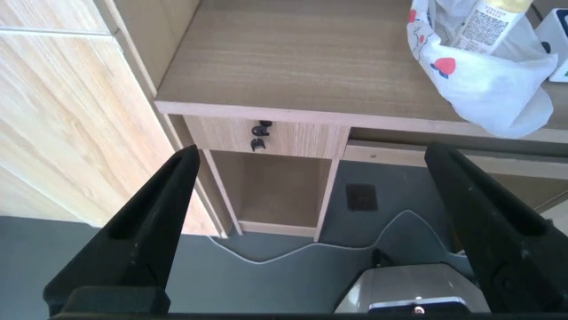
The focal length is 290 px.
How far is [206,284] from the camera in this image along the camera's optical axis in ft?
3.29

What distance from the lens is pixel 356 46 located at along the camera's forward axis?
1.795 ft

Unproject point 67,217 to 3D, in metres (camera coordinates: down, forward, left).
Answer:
(0.162, 0.970, 0.719)

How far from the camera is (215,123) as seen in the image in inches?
20.55

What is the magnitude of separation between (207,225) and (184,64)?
1.790 feet

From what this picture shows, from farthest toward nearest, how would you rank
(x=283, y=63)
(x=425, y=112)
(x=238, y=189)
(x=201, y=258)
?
(x=201, y=258) > (x=238, y=189) > (x=283, y=63) > (x=425, y=112)

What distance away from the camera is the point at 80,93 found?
1.546 ft

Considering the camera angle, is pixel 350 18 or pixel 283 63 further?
pixel 350 18

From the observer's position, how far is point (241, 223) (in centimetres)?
100.8

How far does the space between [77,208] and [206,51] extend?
27.03 inches

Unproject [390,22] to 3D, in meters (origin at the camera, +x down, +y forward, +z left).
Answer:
(-0.294, 0.591, -0.214)

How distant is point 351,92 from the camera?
0.48 metres

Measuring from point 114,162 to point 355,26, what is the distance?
1.911ft

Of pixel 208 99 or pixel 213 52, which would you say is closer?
pixel 208 99

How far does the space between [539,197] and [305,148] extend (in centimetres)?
60.3

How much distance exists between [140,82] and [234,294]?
0.77 metres

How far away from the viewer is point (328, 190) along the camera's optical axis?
738 mm

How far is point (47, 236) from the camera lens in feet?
3.61

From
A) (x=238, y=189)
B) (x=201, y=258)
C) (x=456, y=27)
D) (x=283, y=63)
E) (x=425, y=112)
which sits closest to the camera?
(x=425, y=112)

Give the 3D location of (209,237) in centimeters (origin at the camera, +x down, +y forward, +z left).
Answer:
(25.9, 109.2, 27.8)

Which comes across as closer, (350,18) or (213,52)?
(213,52)

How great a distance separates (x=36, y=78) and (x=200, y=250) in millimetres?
758

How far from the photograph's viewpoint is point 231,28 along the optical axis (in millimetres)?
572
